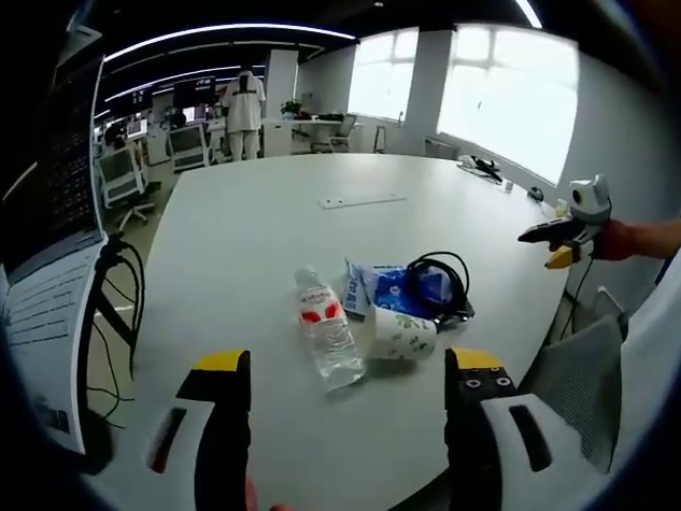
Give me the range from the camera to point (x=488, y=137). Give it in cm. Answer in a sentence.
Point (x=488, y=137) is at a depth of 198.6cm.

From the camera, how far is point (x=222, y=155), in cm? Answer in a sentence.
Point (x=222, y=155) appears at a camera distance of 253.1cm.

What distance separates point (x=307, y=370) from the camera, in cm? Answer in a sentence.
Measured from the camera, point (x=307, y=370) is 24.7cm away.

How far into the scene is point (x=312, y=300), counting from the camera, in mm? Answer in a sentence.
Point (x=312, y=300) has a depth from the camera of 267mm.

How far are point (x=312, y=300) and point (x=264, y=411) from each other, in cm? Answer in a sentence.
Point (x=264, y=411) lies at a distance from point (x=312, y=300) of about 14.7cm.

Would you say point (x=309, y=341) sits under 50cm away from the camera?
Yes.

